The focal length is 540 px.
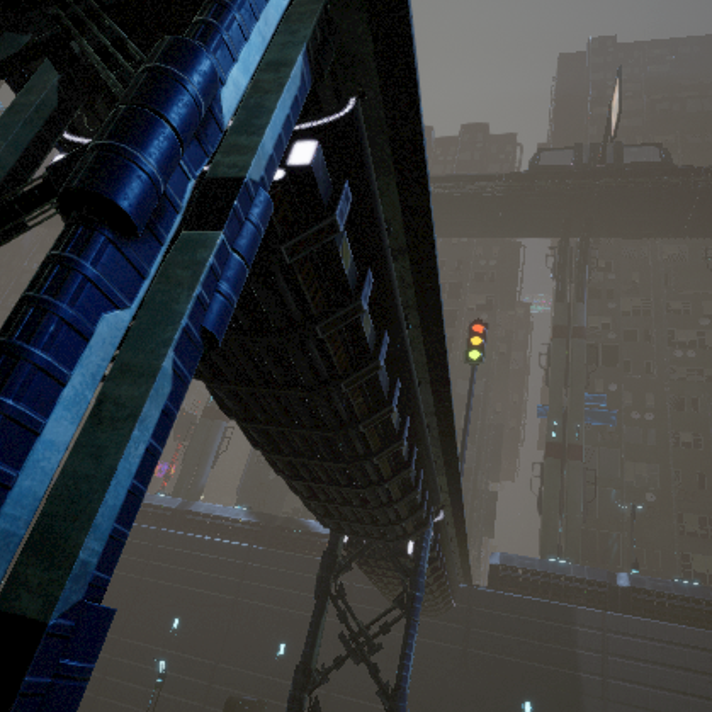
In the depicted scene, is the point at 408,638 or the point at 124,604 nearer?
the point at 408,638

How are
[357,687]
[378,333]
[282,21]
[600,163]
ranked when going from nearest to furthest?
[282,21]
[378,333]
[357,687]
[600,163]

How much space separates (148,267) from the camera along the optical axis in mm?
2974

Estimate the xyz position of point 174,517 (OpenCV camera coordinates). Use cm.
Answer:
(-1092, 974, 3180)

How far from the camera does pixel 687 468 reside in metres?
38.0

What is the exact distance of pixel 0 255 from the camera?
66425 mm

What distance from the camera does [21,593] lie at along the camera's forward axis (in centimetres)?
250

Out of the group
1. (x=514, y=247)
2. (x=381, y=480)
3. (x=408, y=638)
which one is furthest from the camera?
(x=514, y=247)

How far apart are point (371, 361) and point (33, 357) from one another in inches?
223

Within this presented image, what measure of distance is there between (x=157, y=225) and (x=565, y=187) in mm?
39192

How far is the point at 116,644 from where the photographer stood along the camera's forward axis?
1104 inches

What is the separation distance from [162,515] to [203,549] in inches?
166

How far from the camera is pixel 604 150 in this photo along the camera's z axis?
36878 millimetres

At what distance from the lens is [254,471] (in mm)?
43058

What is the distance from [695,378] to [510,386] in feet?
61.7

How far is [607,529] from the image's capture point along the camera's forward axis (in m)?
35.2

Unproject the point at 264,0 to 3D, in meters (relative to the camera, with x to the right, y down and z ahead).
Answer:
(-0.67, -2.55, 4.10)

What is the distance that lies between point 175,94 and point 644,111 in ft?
220

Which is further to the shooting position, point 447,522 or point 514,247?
point 514,247

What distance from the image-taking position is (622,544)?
3451 cm

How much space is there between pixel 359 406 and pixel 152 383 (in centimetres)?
560

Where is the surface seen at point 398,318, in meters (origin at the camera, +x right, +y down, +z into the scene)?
(0.64, -0.54, 8.30)

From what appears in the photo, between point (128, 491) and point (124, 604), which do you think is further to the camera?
point (124, 604)
